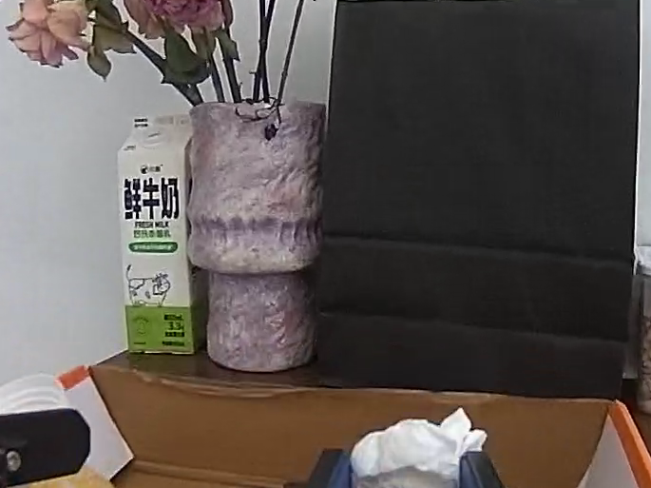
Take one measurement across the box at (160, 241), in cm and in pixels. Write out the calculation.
Actual size ≈ 23.0 cm
Edge pixels: (154, 120), (166, 351)
Size in the image = √((166 − 154)² + (351 − 120)²) = 231 px
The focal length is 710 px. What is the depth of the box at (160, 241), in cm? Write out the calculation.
Distance = focal length × actual size ÷ size in the image = 710 × 23.0 ÷ 231 = 70.7 cm
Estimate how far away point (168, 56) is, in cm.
58.1
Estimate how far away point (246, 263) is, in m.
0.60
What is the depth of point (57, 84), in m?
0.77
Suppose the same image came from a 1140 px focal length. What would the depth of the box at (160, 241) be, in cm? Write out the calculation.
Distance = focal length × actual size ÷ size in the image = 1140 × 23.0 ÷ 231 = 113.5 cm
